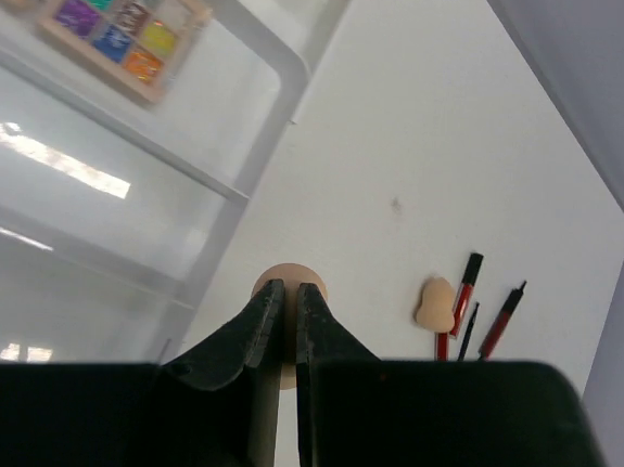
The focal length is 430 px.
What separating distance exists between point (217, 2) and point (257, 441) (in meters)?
0.261

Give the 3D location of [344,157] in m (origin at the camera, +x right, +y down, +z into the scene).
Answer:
(0.028, -0.066, 0.369)

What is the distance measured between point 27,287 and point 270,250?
0.163 meters

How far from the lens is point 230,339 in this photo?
9.1 cm

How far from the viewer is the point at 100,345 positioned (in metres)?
0.263

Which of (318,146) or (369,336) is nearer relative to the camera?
(318,146)

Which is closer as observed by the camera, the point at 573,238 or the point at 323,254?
the point at 323,254

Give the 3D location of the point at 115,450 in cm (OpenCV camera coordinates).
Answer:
(-1.7, 1.8, 3.5)

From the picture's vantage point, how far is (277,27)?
31.4 centimetres

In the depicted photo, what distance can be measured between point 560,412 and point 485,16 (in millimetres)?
534

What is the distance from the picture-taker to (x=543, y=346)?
0.638 m

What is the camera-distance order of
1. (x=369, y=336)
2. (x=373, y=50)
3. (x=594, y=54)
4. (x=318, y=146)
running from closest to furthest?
(x=318, y=146), (x=373, y=50), (x=369, y=336), (x=594, y=54)

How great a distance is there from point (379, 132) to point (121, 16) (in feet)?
0.757

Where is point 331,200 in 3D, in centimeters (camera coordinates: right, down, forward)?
(1.7, -2.8, 36.6)

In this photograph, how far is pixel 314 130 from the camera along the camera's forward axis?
34.8cm

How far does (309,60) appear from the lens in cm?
31.2

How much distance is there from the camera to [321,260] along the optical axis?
366mm

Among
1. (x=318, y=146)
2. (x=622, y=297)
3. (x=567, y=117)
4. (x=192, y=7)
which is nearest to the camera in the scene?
(x=192, y=7)

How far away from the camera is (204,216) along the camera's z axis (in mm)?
295

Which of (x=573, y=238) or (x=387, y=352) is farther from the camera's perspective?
(x=573, y=238)

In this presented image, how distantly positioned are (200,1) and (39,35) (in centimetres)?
9.2

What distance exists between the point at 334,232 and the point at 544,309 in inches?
16.90

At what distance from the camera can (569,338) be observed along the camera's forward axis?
69.2 cm
